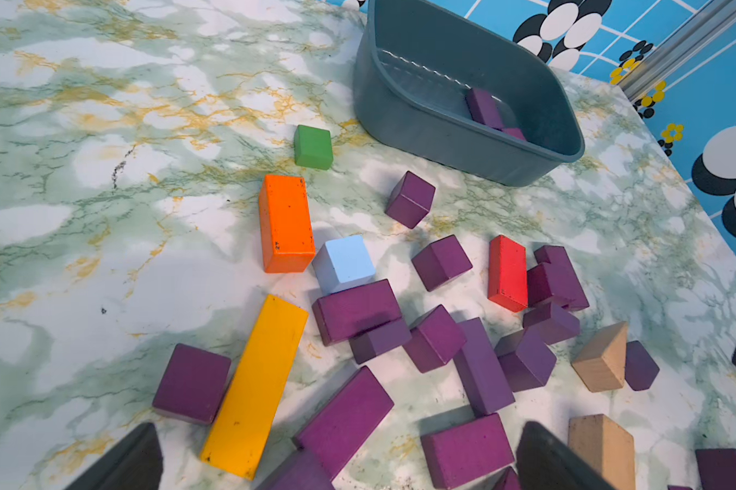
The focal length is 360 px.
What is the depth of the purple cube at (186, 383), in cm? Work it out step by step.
Actual size ≈ 3.1 cm
Edges: (162, 376), (224, 394)
Apparent size = sqrt((224 - 162)^2 + (394 - 376)^2) = 65 px
Depth = focal length * actual size / apparent size = 360 * 3.1 / 65 = 17.2 cm
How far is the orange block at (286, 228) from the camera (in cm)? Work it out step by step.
Actual size ≈ 6.4 cm
Edges: (282, 176), (290, 272)
Apparent size = sqrt((290 - 282)^2 + (272 - 176)^2) = 96 px
Depth = focal length * actual size / apparent size = 360 * 6.4 / 96 = 24.0 cm
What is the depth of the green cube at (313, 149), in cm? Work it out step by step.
Actual size ≈ 3.4 cm
Edges: (313, 127), (313, 168)
Apparent size = 168 - 127 = 41 px
Depth = focal length * actual size / apparent size = 360 * 3.4 / 41 = 29.9 cm
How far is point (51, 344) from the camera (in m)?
0.192
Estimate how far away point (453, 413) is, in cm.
25.9
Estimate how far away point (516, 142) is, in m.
0.327
